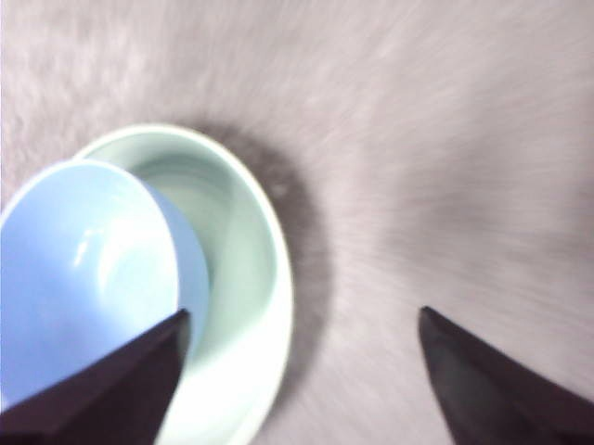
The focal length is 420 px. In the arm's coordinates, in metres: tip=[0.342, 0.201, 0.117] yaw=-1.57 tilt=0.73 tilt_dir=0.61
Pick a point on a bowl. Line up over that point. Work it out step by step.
Bowl: at (83, 269)
Where the gripper would land: (387, 317)
Offset right in the picture ≈ -0.175 m
Offset up in the picture ≈ 0.026 m
Picture right, in the arm's axes = (cos(yaw), sin(yaw)) = (cos(-1.57), sin(-1.57)) = (0.001, -1.000)
Picture up, in the arm's axes = (-sin(yaw), cos(yaw)) = (1.000, 0.001)
Move = offset right × picture right + offset up × picture up = -0.175 × (0.001, -1.000) + 0.026 × (1.000, 0.001) = (0.026, 0.175) m
Target = tip + move = (0.342, 0.201) + (0.026, 0.175) = (0.368, 0.376) m
Distance to move = √(0.026² + 0.175²) = 0.177 m
Lined up already (within 0.02 m)? 0.177 ≥ 0.02, so no
